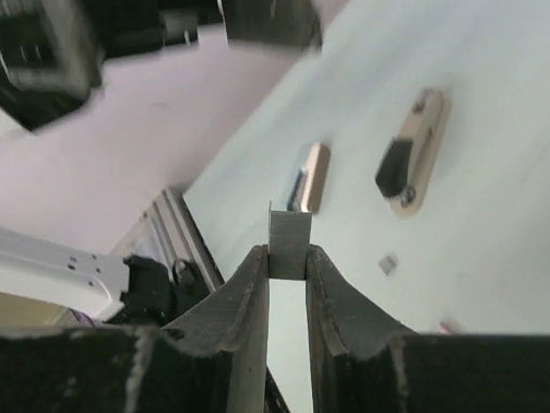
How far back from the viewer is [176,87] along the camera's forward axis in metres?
0.72

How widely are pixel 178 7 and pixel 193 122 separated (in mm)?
583

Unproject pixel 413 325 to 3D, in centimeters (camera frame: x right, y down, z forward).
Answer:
(13.5, 11.6, 41.2)

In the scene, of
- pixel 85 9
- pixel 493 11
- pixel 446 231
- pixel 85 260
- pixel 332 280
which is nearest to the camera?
pixel 332 280

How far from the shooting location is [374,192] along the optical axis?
0.52 metres

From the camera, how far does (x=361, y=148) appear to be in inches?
22.29

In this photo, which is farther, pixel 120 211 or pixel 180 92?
pixel 120 211

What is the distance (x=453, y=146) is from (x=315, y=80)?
295 millimetres

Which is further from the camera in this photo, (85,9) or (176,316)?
(176,316)

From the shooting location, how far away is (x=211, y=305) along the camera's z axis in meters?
0.09

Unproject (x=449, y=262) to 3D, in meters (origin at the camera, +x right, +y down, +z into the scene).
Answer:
(0.173, 0.056, 0.417)

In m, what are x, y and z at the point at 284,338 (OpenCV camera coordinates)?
(0.011, 0.157, 0.509)

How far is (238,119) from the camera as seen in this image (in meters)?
0.79

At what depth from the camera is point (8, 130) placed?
1.003ft

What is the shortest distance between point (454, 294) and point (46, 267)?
0.41 metres

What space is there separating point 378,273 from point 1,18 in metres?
0.40

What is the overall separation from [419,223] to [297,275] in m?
0.36

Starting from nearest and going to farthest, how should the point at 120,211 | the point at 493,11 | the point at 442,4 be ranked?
the point at 493,11
the point at 442,4
the point at 120,211

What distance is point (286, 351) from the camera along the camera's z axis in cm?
49.8

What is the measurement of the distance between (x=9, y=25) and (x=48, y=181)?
62.9 cm

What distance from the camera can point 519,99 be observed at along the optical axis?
0.45 meters

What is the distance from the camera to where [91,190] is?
77.1 cm

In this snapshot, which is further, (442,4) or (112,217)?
(112,217)
